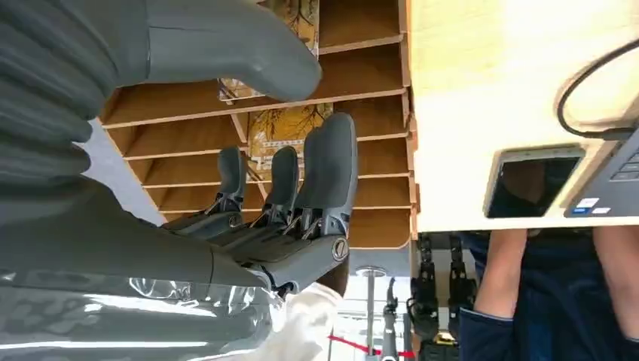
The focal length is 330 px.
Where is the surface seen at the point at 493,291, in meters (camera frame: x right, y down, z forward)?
(0.374, 0.234, 0.696)

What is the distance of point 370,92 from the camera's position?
0.551ft

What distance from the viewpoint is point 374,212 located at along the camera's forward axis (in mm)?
243

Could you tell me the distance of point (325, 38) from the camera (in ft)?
0.53

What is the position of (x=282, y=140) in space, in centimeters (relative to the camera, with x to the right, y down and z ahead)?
(-2.3, -2.6, 19.6)

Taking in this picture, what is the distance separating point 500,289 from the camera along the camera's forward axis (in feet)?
2.27

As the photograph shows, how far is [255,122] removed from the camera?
0.20 m

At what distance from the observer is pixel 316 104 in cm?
19.5

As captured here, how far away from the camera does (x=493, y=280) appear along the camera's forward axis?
70.1 centimetres

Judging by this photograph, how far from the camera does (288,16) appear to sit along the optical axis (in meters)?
0.17

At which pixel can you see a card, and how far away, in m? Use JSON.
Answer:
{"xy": [290, 128], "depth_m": 0.197}
